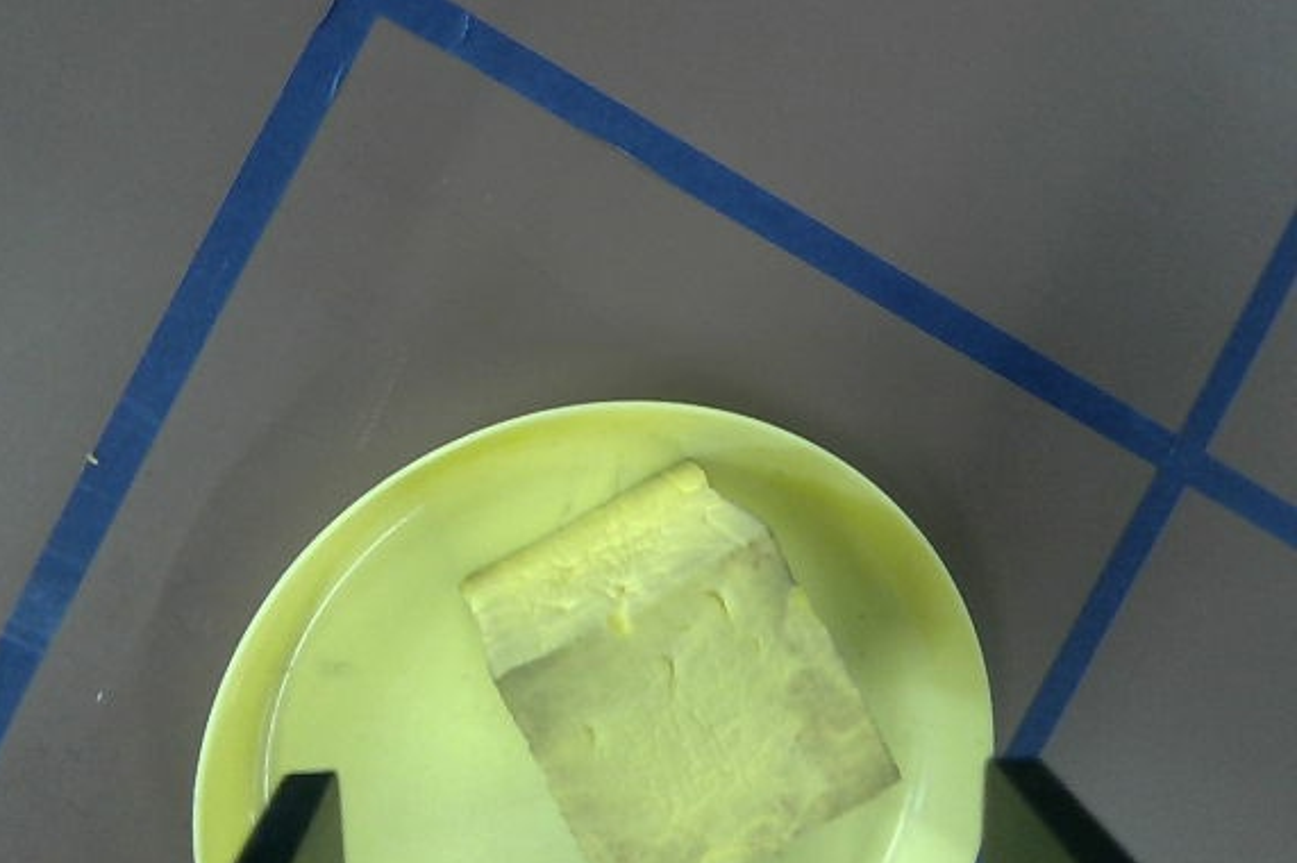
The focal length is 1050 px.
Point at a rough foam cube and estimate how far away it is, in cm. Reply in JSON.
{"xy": [684, 727], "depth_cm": 19.4}
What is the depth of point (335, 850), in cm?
14.3
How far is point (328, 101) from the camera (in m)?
0.225
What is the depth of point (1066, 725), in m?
0.281
